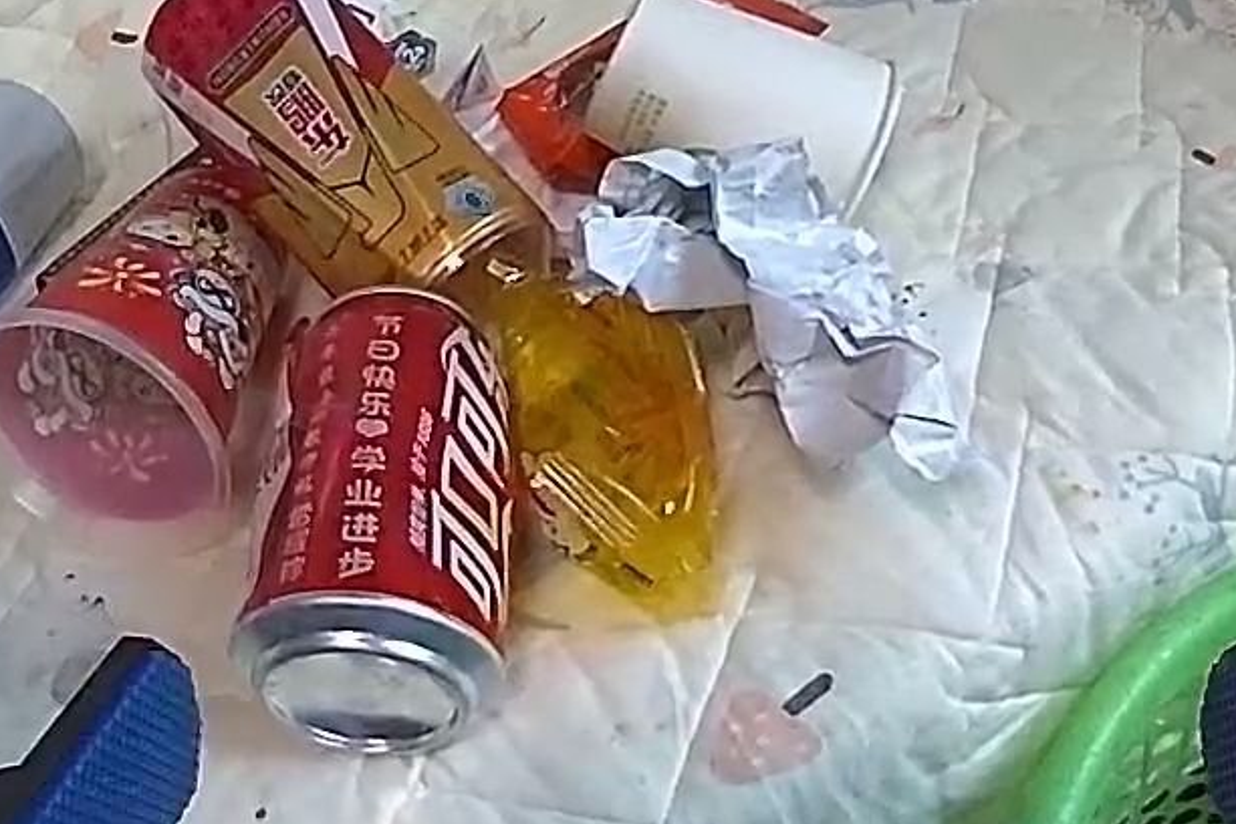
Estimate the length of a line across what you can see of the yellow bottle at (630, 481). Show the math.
True size ≈ 9.6 cm
Edge pixels: (568, 286), (676, 622)
Size in pixels = √((676 − 568)² + (622 − 286)²) = 353 px
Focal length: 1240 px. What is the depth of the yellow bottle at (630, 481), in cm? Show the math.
Distance = focal length × true size ÷ size in pixels = 1240 × 9.6 ÷ 353 = 33.7 cm
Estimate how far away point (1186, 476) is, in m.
0.327
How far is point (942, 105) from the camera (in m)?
0.457
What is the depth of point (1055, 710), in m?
0.320
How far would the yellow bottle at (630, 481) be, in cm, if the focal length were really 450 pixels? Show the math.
Distance = focal length × true size ÷ size in pixels = 450 × 9.6 ÷ 353 = 12.2 cm
